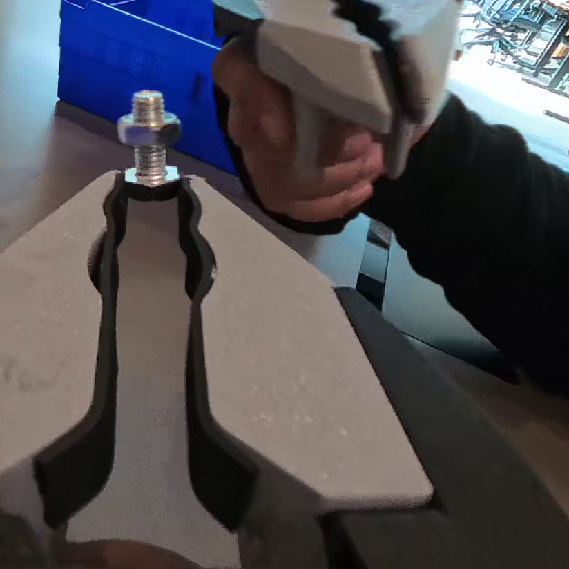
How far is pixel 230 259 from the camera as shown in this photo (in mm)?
101

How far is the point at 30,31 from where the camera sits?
603 mm

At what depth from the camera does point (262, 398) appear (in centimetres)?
7.8

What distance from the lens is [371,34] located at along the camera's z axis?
0.582ft

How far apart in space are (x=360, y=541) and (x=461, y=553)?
10 millimetres

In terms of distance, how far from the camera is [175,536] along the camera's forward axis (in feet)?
0.75

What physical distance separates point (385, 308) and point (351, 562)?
35.9cm

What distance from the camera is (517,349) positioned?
37.8 cm

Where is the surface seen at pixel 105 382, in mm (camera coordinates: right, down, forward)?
(-25, 13, 75)

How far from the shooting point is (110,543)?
0.22 metres

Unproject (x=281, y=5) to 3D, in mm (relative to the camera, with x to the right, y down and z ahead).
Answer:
(-2, -94, 183)

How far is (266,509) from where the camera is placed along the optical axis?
0.07 metres

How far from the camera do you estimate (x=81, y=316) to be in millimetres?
84

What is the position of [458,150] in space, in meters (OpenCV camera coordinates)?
(0.087, -0.073, 0.320)
